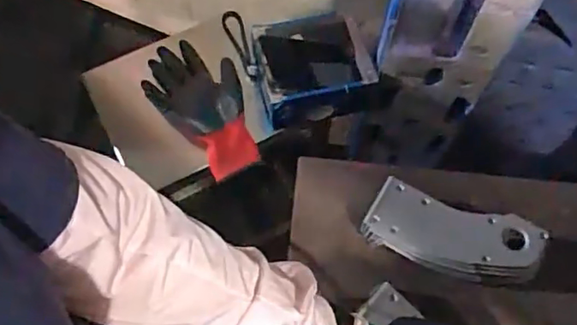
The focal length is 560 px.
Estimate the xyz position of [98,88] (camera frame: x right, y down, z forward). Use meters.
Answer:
(-0.285, -0.111, 0.841)

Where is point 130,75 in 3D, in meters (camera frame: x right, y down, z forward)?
(-0.232, -0.128, 0.823)

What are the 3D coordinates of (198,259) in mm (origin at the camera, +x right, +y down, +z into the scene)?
(-58, 62, 359)

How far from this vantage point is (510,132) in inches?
41.98

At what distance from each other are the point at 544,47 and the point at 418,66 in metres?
0.249

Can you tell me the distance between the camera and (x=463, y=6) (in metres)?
0.625

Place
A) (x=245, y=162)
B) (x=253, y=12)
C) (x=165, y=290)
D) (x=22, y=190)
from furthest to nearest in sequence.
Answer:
(x=253, y=12)
(x=245, y=162)
(x=165, y=290)
(x=22, y=190)

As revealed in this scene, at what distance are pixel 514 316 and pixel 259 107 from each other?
0.414 metres

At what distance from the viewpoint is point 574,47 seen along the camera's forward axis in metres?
0.828

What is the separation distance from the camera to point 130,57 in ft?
2.683

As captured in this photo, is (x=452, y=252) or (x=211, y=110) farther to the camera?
(x=211, y=110)

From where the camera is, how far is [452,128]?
33.77 inches

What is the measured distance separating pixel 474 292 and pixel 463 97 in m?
0.292

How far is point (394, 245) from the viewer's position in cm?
58.3

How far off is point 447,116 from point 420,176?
191mm

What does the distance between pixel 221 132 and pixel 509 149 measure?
2.039 ft

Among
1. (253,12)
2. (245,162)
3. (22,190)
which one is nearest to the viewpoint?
(22,190)

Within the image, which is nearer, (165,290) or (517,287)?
(165,290)

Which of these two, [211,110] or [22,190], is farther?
[211,110]

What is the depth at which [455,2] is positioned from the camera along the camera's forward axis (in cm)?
62.3

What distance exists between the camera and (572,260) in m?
0.628

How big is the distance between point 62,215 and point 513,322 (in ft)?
1.598

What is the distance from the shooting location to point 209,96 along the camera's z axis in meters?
0.793
